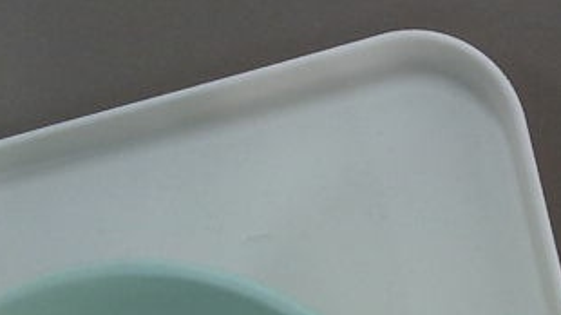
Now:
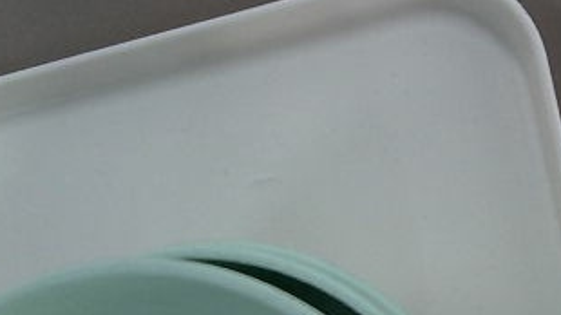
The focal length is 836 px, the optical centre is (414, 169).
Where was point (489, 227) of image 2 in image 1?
[473, 278]
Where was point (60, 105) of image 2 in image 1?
[61, 165]
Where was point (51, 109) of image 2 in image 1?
[52, 169]
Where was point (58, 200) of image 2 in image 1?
[60, 256]
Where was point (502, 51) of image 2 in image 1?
[482, 111]
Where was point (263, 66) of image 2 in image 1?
[255, 126]
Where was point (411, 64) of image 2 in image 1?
[397, 123]
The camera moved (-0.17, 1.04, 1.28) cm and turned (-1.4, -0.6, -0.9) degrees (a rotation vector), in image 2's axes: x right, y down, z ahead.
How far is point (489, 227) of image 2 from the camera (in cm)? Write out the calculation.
Same point in image 1: (473, 278)
Lens distortion: small
Without the rotation = (473, 278) rotated by (1.4, 0.6, 0.9) degrees = (480, 258)
Parallax in y = 258 − 227 = 31 px
Pixels from centre = 258 − 169 = 89 px
Depth = (focal length × move down − pixels from centre × move ahead) / parallax = (836 × 1.04 − 89 × 1.28) / 31 = (869.44 − 113.92) / 31 = 755.52 / 31 = 24.4 cm
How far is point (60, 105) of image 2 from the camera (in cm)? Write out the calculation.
Same point in image 1: (61, 165)
Lens distortion: small
Without the rotation = (61, 165) rotated by (1.4, 0.6, 0.9) degrees = (71, 139)
Parallax in y = 139 − 105 = 34 px
Pixels from centre = 139 − 169 = -30 px
Depth = (focal length × move down − pixels from centre × move ahead) / parallax = (836 × 1.04 − (-30) × 1.28) / 34 = (869.44 − (-38.4)) / 34 = 907.84 / 34 = 26.7 cm
